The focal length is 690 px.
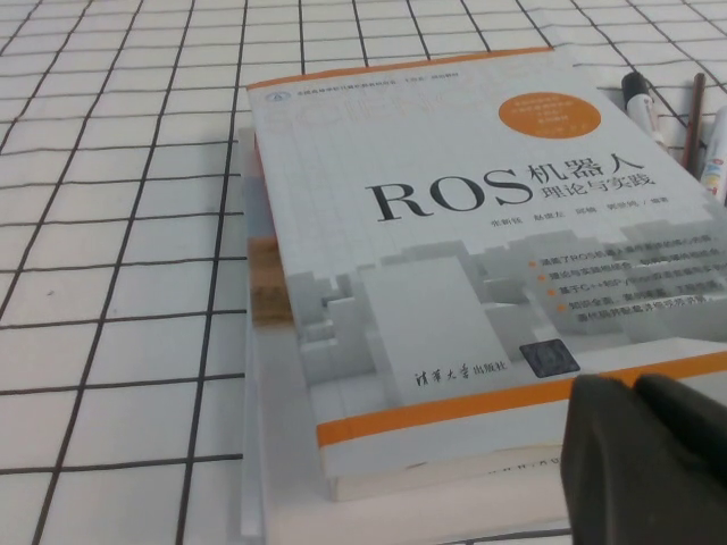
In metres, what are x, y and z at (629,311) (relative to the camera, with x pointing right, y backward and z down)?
(0.097, -0.246, 0.011)

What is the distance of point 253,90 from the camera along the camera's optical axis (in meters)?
0.39

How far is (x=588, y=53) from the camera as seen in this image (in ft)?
1.71

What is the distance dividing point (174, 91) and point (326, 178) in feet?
0.74

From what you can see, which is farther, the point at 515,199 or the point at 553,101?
the point at 553,101

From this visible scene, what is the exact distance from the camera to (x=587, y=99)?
368 millimetres

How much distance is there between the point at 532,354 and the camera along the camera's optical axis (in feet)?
0.76

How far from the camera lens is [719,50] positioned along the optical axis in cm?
52.1

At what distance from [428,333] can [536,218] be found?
0.08 meters

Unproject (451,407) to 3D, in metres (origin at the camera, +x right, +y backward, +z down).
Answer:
(0.030, -0.215, 0.039)

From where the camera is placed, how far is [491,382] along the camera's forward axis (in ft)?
0.73

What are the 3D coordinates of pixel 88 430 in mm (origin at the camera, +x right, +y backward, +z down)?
(-104, -270, 58)

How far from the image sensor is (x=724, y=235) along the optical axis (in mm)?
277

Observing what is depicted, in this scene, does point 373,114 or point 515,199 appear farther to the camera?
point 373,114

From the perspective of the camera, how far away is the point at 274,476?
246mm

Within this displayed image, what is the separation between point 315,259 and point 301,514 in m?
0.10

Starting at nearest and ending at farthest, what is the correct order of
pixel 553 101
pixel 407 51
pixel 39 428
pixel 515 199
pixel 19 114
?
pixel 39 428 → pixel 515 199 → pixel 553 101 → pixel 19 114 → pixel 407 51

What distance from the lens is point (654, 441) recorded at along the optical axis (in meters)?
0.09

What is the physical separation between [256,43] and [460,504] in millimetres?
430

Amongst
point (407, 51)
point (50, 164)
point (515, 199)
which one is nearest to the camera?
point (515, 199)

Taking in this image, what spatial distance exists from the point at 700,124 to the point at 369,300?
0.30 metres

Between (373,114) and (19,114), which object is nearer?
(373,114)

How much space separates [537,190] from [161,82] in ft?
1.03
